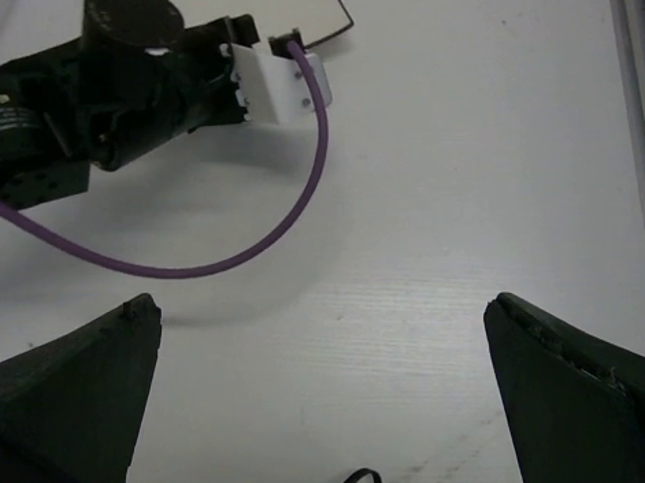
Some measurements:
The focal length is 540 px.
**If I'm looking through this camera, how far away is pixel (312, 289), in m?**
About 0.467 meters

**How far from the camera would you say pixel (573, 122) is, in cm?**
About 49.5 centimeters

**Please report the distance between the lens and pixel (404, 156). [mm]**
About 495 millimeters

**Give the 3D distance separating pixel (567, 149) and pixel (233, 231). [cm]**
About 31.4 centimeters

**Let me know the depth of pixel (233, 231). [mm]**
About 485 millimeters

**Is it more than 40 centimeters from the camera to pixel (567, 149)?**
Yes

